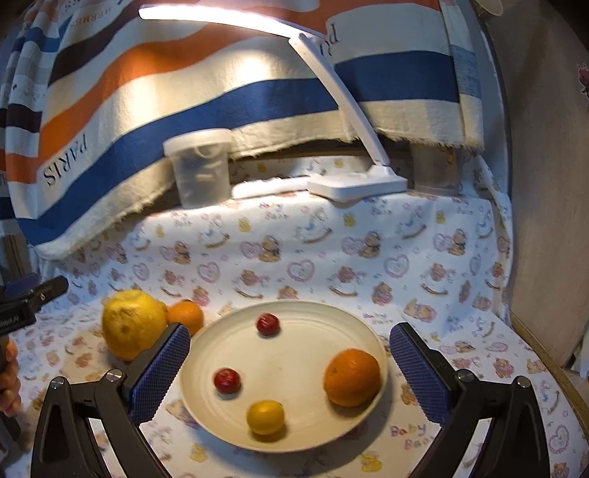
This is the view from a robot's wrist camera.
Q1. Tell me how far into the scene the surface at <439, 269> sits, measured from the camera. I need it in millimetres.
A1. About 283mm

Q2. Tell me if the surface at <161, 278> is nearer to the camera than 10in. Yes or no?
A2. No

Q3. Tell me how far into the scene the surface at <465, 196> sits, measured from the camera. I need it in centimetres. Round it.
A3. About 29cm

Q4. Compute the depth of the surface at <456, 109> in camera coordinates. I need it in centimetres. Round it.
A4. About 20cm

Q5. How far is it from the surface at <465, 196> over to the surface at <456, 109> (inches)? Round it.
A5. About 6in

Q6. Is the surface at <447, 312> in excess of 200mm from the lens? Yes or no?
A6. Yes

